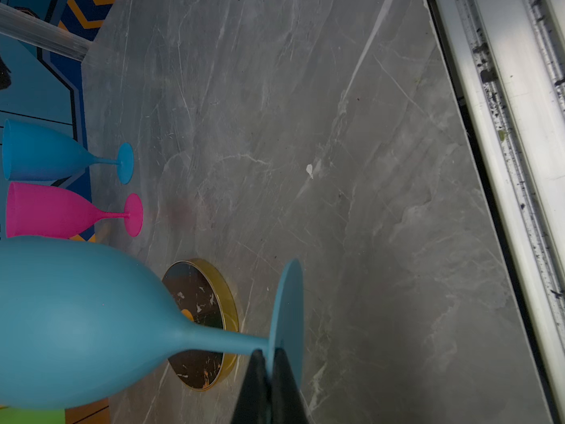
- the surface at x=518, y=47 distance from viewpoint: 178 millimetres.
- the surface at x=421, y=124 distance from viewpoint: 207 millimetres.
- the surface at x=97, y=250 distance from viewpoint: 111 millimetres.
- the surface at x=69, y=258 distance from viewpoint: 104 millimetres.
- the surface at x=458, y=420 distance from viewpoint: 196 millimetres.
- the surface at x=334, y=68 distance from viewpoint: 248 millimetres.
